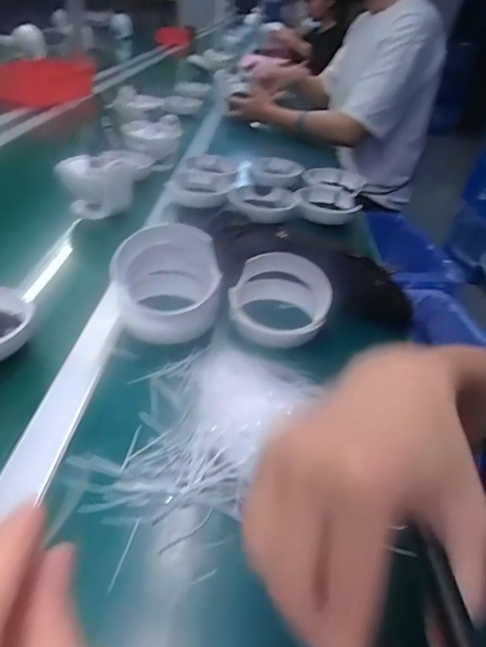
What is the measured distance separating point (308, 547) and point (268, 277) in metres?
0.473

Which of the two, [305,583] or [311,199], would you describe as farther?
[311,199]

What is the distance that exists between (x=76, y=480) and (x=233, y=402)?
6.08 inches

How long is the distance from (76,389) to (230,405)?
0.189 metres

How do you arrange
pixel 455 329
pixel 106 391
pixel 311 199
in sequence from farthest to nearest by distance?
1. pixel 455 329
2. pixel 311 199
3. pixel 106 391

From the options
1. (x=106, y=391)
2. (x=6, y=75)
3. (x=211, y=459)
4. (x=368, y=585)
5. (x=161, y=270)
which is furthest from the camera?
(x=6, y=75)

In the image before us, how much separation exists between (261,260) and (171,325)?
156 mm

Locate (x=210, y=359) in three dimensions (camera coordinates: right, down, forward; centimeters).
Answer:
(-3.5, 3.9, 49.9)

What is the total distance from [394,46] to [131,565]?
1259 millimetres

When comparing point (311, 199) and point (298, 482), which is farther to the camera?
point (311, 199)

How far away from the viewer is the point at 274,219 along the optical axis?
79.5 centimetres

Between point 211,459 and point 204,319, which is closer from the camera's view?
point 211,459

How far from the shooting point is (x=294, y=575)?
0.164m

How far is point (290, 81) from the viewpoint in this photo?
5.573ft

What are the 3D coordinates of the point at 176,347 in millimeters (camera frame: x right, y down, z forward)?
(-75, 27, 526)

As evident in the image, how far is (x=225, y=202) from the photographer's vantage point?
818mm

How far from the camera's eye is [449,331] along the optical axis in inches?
38.83

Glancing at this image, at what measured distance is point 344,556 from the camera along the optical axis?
0.505 ft

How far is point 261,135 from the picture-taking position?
1.326 m

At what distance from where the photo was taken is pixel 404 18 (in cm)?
114.9

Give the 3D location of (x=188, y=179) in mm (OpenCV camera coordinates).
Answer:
(-103, -272, 874)

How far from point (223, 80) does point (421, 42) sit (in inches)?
27.86

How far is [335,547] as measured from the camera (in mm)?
156
